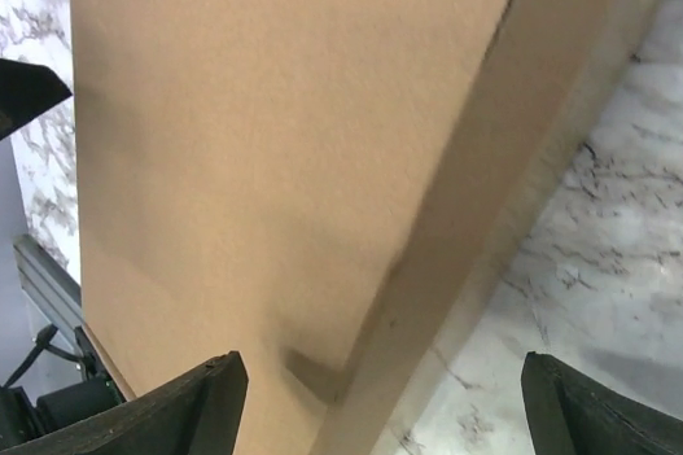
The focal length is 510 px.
How far from the camera would you say the box at (316, 167) is? In centimeters, please. -> 12 cm
